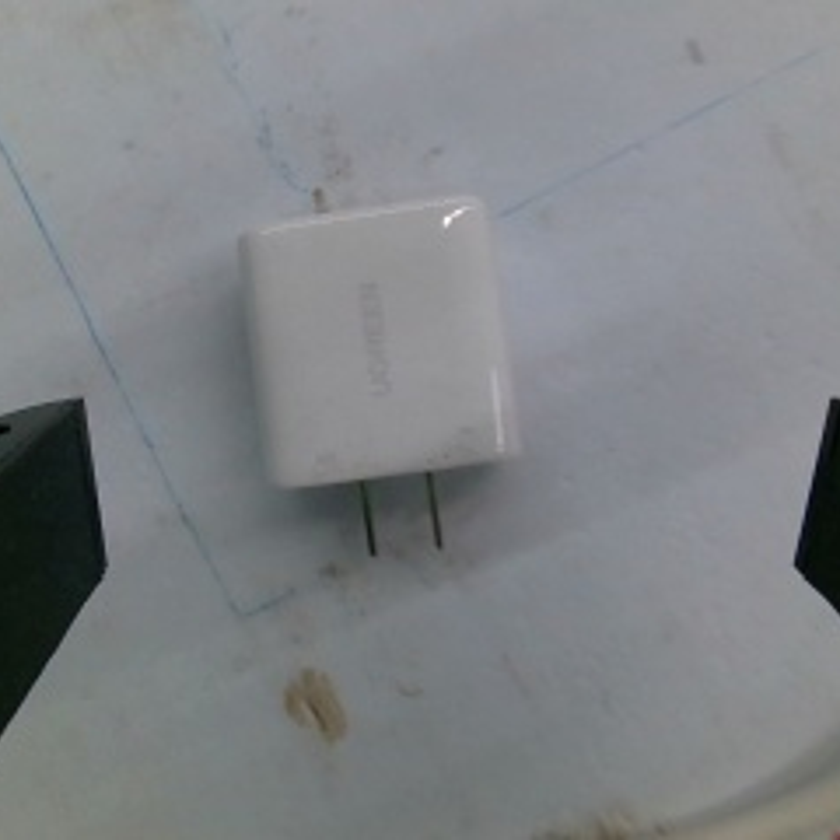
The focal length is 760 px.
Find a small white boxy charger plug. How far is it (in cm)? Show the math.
Location: (372, 288)
Opposite edges: (261, 397), (504, 364)
Span in the image = √((504 - 261)² + (397 - 364)²) = 245 px
Real span ≈ 4.4 cm
Depth = focal length · real span / span in the image = 760 · 4.4 / 245 = 13.6 cm
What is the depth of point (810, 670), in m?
0.157
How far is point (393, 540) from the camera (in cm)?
16.2
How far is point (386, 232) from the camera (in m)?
0.137
